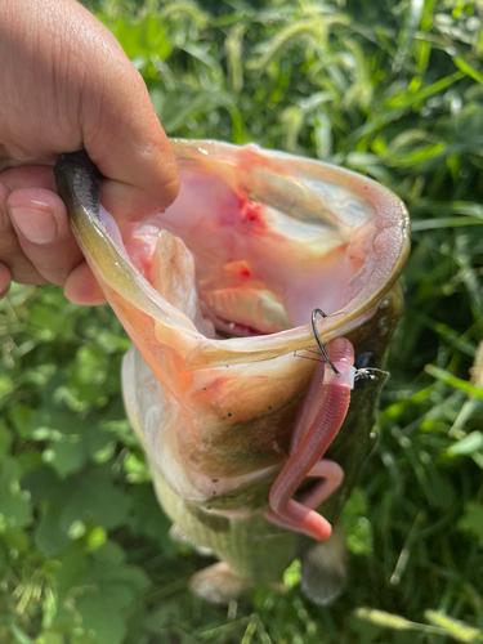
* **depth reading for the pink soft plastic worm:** 0.31 m
